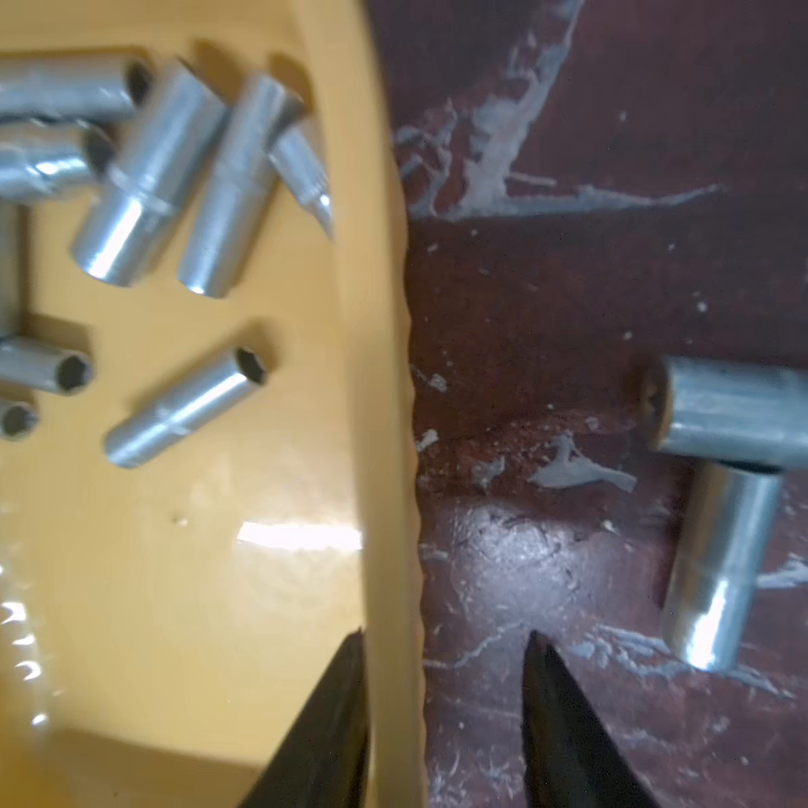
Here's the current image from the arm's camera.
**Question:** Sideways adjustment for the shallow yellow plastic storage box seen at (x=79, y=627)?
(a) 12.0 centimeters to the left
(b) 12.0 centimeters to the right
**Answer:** (a)

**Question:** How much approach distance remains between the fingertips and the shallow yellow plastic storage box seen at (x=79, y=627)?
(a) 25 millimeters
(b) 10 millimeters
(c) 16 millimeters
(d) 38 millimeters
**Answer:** (d)

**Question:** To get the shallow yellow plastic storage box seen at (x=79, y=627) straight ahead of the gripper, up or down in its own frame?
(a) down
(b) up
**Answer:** (a)

